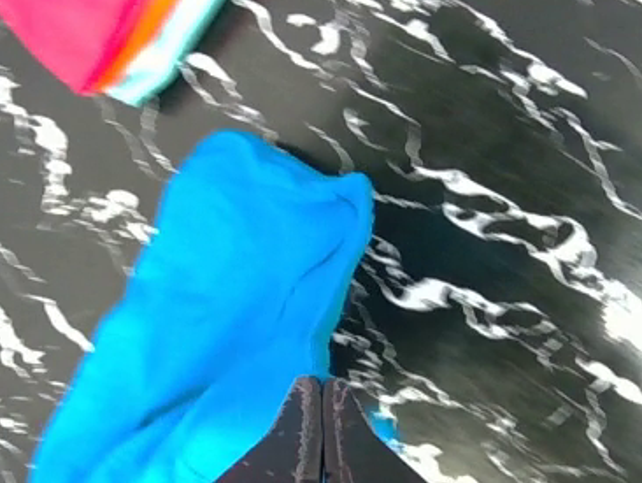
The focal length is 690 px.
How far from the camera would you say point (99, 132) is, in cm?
Approximately 45.2 centimeters.

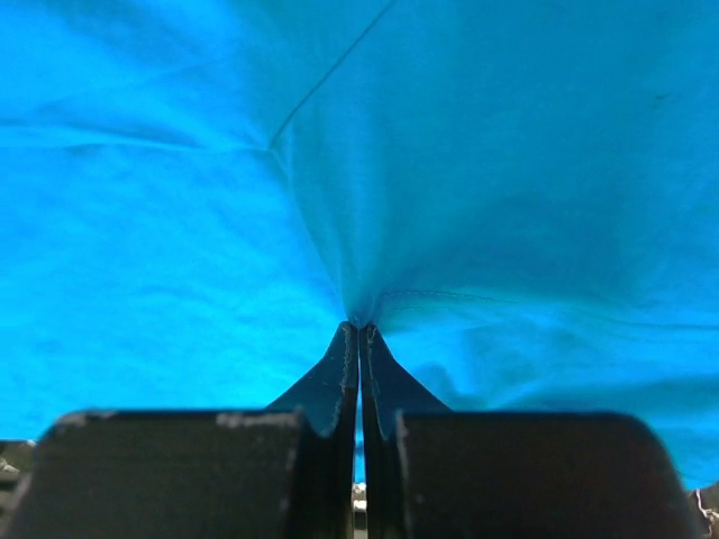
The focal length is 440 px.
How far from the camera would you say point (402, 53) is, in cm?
Approximately 10.8 centimeters.

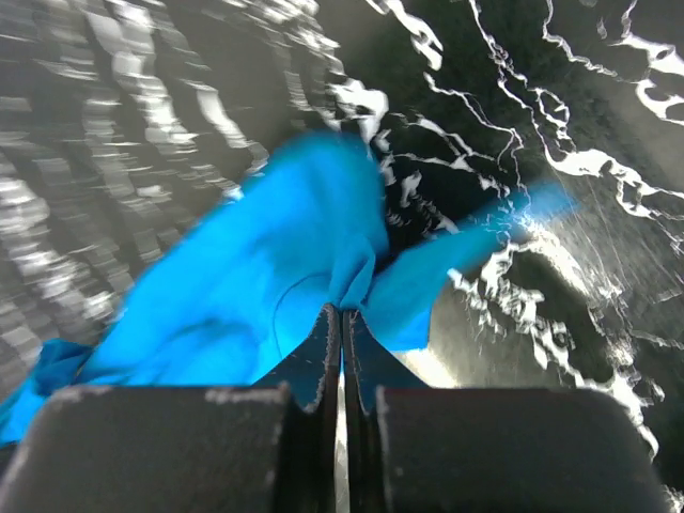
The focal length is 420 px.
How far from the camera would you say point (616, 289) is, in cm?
Approximately 25.5 centimeters.

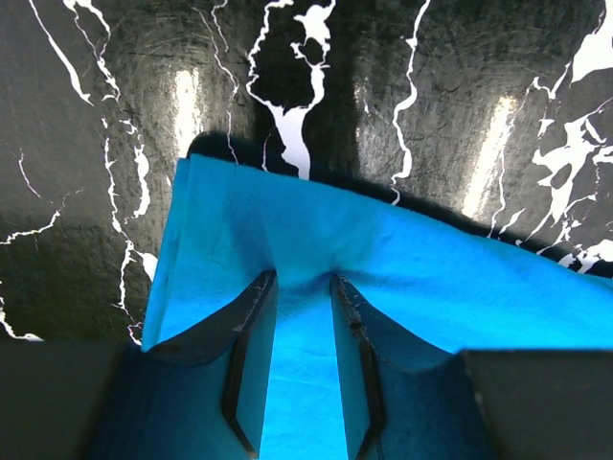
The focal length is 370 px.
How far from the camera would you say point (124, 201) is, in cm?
Approximately 13.3 centimeters.

